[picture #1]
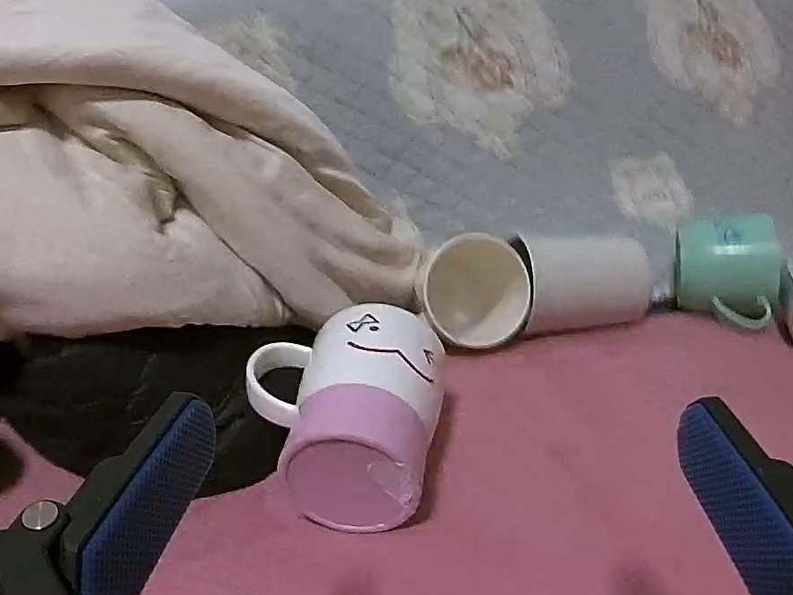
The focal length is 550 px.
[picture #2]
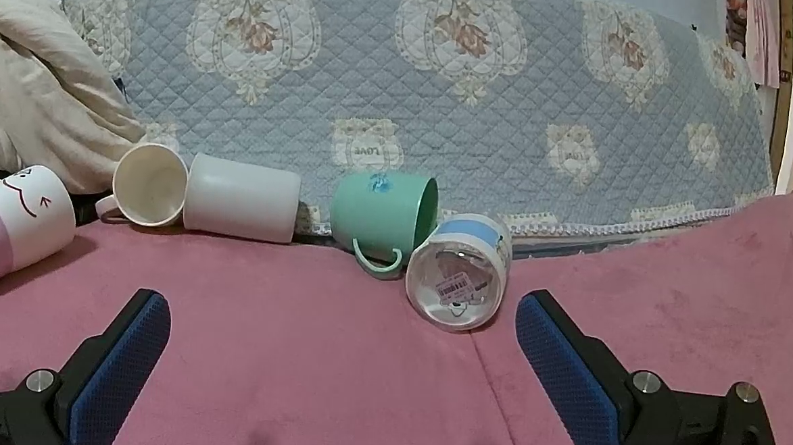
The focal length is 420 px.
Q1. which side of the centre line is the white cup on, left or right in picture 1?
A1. right

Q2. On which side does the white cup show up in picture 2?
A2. left

